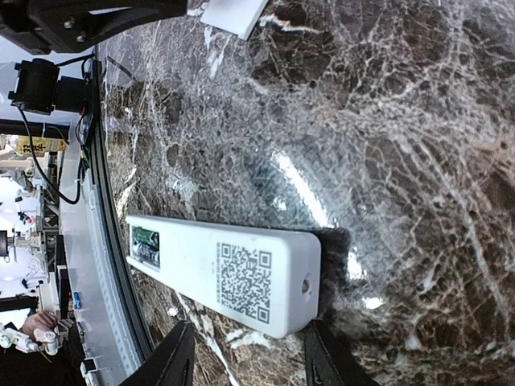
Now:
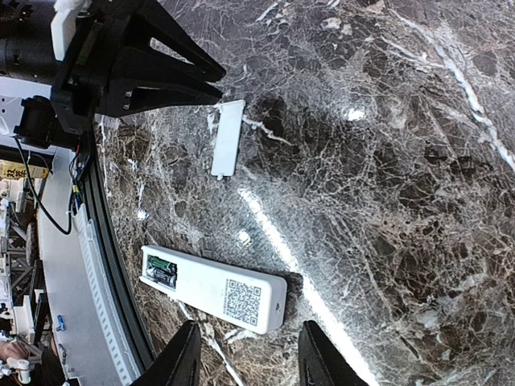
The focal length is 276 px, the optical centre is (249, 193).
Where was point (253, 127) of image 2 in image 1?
[262, 24]
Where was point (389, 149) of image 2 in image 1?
[487, 18]
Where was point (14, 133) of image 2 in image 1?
[9, 100]
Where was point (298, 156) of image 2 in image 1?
[333, 45]
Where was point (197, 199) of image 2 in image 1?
[191, 138]
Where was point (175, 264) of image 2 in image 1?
[157, 233]
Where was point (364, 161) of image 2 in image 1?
[448, 37]
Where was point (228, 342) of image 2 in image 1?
[232, 346]
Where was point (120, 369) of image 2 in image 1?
[123, 356]
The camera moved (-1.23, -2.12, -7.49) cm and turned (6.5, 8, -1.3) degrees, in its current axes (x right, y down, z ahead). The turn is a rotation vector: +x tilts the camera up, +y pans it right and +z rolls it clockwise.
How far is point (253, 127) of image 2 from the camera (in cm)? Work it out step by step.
Match in image 1: (262, 24)
Lens distortion: too large to triangulate
Depth ≈ 20.4 cm
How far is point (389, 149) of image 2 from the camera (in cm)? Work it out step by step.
Match in image 1: (487, 18)
Lens distortion: too large to triangulate
Depth ≈ 14.1 cm
